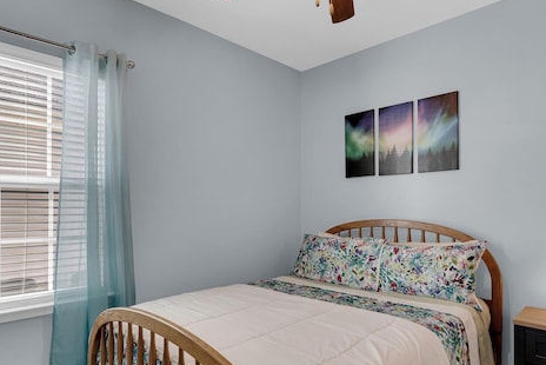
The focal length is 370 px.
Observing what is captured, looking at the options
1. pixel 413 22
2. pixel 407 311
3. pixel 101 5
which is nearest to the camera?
pixel 407 311

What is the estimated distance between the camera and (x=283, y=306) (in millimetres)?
2051

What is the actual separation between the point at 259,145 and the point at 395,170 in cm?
121

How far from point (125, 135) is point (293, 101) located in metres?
1.93

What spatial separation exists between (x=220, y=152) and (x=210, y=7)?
42.0 inches

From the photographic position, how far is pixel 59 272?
2.00 meters

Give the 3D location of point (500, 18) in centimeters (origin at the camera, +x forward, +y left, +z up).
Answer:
(263, -153, 110)

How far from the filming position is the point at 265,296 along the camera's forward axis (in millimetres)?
2296

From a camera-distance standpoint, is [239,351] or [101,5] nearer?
[239,351]

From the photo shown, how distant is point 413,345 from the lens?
1.60 m

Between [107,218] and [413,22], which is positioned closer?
[107,218]

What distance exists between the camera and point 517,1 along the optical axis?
256 cm

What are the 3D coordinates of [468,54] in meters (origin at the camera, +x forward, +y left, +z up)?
(2.76, -1.40, 0.91)

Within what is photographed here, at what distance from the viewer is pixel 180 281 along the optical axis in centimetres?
272

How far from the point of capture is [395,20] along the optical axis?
284 cm

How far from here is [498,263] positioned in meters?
2.53

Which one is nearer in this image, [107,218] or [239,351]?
[239,351]

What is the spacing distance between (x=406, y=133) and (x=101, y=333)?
8.47 feet

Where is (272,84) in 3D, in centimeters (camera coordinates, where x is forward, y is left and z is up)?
(357, 1, 93)

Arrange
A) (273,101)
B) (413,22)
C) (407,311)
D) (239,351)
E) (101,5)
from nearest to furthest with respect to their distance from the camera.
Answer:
(239,351)
(407,311)
(101,5)
(413,22)
(273,101)

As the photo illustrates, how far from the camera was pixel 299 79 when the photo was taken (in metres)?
3.86

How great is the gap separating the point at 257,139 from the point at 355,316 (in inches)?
76.7

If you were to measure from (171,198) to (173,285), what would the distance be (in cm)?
65
